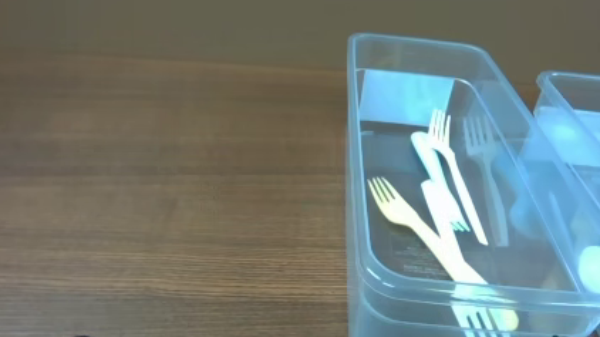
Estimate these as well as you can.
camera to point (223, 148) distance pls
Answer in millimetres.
~448 mm
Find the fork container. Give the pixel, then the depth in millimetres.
(381, 323), 215 mm
